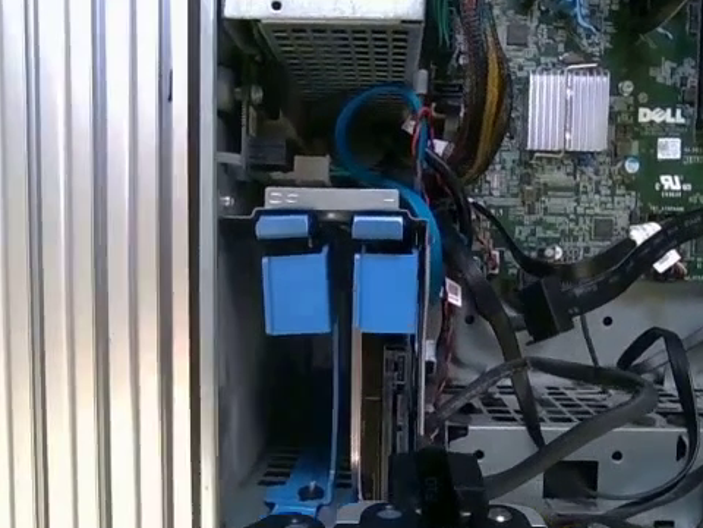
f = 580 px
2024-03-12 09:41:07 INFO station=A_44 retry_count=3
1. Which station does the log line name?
A_44
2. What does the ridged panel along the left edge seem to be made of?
Silvery metal, probably aluminium
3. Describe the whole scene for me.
This is a view into an open computer case, with a green circuit board at the upper right and a drive bay with blue tabs near the middle. Black, blue and multicoloured cables run between the parts. A ridged silvery panel fills the left side.
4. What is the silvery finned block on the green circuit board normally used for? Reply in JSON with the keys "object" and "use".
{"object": "heatsink", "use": "drawing heat away from a chip to keep it cool"}
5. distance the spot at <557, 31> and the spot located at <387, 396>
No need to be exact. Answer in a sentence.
Going straight from the spot at <557, 31> to the spot located at <387, 396> covers 0.23 meters.
